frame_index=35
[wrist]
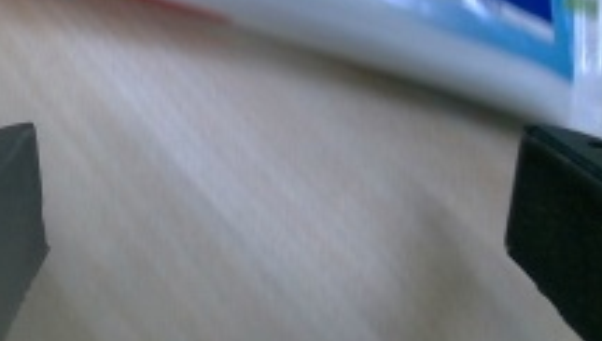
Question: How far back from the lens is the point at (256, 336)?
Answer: ~11.3 cm

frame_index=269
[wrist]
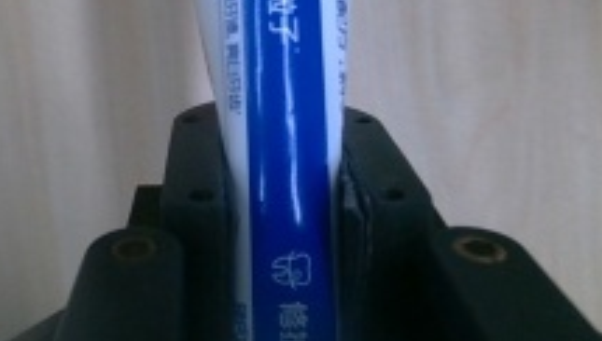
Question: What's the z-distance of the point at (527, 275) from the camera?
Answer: ~7.2 cm

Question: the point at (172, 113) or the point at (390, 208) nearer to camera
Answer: The point at (390, 208)

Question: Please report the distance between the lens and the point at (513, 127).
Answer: ~21.1 cm

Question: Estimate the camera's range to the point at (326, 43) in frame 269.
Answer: ~8.2 cm

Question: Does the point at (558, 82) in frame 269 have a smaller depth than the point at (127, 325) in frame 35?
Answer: No

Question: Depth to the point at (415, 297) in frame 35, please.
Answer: ~12.0 cm

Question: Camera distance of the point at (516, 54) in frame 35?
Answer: ~12.9 cm

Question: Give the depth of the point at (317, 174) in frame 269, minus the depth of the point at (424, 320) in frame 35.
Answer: -3.5 cm

